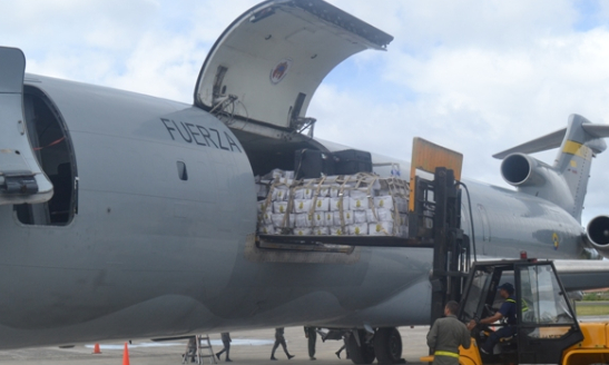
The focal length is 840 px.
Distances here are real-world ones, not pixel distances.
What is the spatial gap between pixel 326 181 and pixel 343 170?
1.47 metres

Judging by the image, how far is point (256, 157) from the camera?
43.2 feet

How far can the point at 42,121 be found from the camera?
928cm

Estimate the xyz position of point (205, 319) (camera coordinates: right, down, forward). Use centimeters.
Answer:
(-126, 175, 1061)

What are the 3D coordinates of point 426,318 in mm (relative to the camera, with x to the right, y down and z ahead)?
(2281, 2545, 15761)

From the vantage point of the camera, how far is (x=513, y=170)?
22473 mm

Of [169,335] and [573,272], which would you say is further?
[573,272]

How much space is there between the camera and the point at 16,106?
26.5ft

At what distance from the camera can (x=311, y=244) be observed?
11922 mm

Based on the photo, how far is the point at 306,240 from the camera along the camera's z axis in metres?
11.2

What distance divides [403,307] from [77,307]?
7.73 m

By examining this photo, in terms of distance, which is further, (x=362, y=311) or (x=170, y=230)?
(x=362, y=311)

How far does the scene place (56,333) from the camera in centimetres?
883

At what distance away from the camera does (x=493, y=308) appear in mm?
11171

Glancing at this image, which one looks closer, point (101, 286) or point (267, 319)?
point (101, 286)

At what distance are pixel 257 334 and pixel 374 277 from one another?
23.1 metres

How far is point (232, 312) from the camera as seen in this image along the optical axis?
11.0 m

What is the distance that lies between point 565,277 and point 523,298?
23.5 ft

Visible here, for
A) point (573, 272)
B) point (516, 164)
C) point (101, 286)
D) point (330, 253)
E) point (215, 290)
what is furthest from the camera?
point (516, 164)

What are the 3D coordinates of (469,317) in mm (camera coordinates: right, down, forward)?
(2103, 1729, 10818)

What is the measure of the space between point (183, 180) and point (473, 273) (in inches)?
152

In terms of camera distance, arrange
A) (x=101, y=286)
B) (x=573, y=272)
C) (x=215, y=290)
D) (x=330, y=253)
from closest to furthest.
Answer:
1. (x=101, y=286)
2. (x=215, y=290)
3. (x=330, y=253)
4. (x=573, y=272)

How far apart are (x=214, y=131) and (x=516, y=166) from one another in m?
13.3
